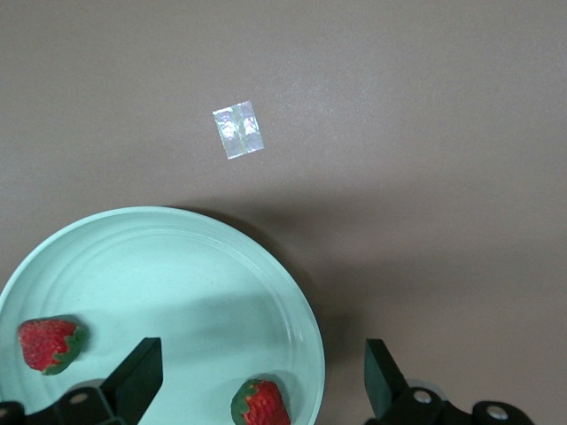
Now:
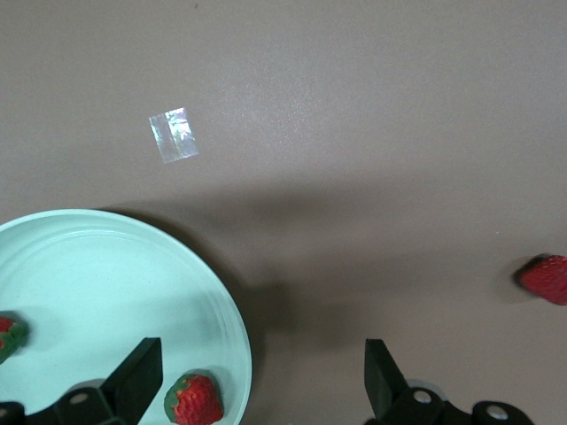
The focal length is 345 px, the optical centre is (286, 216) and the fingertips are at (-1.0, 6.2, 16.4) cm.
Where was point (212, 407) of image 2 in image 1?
[281, 414]
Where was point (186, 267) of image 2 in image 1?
[251, 267]
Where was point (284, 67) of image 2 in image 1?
[352, 57]
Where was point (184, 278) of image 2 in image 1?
[248, 278]
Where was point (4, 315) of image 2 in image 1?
[67, 319]
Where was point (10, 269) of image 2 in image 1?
[72, 272]
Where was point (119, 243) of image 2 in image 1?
[182, 242]
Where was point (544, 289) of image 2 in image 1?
out of view
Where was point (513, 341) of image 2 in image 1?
out of view
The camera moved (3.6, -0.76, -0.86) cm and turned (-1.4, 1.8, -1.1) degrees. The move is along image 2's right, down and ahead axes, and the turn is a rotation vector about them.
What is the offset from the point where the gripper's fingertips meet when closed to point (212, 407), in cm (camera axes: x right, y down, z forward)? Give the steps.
In image 1: (281, 414)
Lens distortion: small
Without the rotation = (281, 414) rotated by (1.4, -1.8, 1.1) degrees = (267, 403)
Parallax in x = 267 − 212 = 55 px
Pixels from centre = 267 − 286 = -19 px
Depth = (focal length × move right − pixels from centre × move ahead) / parallax = (345 × 3.6 − (-19) × (-0.86)) / 55 = (1242 − 16.34) / 55 = 1225.66 / 55 = 22.3 cm
Right of the camera ≈ -4.8 cm
Down from the camera ≈ 12.6 cm
From the fingertips = (right, down, depth) − fingertips = (-4.8, 12.6, 22.3) − (-1.0, 6.2, 16.4) = (-3.8, 6.4, 5.9) cm
Would the fingertips close on that exact spot? no
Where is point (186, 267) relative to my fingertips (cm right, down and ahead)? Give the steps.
In image 1: (251, 267)
Lens distortion: small
Without the rotation = (251, 267) rotated by (1.4, -1.8, 1.1) degrees = (239, 258)
Parallax in x = 239 − 186 = 53 px
Pixels from centre = 239 − 286 = -47 px
Depth = (focal length × move right − pixels from centre × move ahead) / parallax = (345 × 3.6 − (-47) × (-0.86)) / 53 = (1242 − 40.42) / 53 = 1201.58 / 53 = 22.7 cm
Right of the camera = (x − centre x) × depth / focal length = (186 − 286) × 22.7 / 345 = -6.6 cm
Down from the camera = (y − centre y) × depth / focal length = (267 − 216) × 22.7 / 345 = 3.4 cm
From the fingertips = (right, down, depth) − fingertips = (-6.6, 3.4, 22.7) − (-1.0, 6.2, 16.4) = (-5.6, -2.8, 6.3) cm
Would the fingertips close on that exact spot? no
